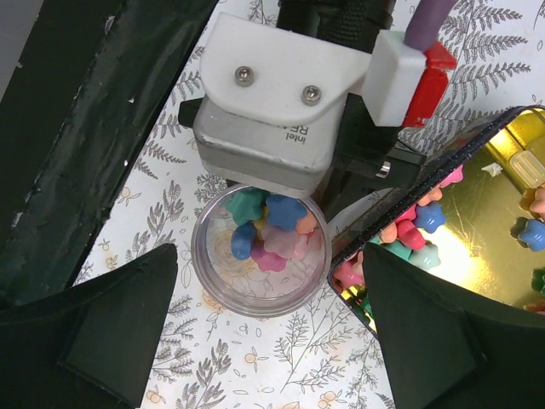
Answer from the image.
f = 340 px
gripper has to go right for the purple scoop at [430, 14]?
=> Yes.
